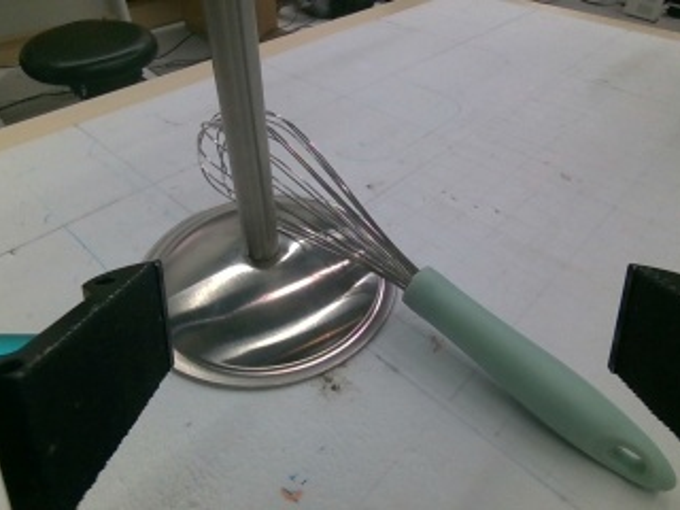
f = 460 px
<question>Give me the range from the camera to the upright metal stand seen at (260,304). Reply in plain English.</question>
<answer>Roughly 244 millimetres.</answer>
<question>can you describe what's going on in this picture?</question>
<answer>a whisk is leaning on the round base of a shiny metal stand, on a white, slightly marked-up table. two black gripper fingers show at the sides of the view. a round stool and some cables can be seen in the background.</answer>
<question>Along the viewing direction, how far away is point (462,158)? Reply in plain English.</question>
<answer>It's 360 millimetres away.</answer>
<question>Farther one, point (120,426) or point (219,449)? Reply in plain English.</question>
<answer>Point (219,449), I'd say.</answer>
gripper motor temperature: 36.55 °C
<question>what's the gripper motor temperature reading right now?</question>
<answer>36.55 °c</answer>
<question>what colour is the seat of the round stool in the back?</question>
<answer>the stool's seat is black.</answer>
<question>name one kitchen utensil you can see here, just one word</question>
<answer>whisk</answer>
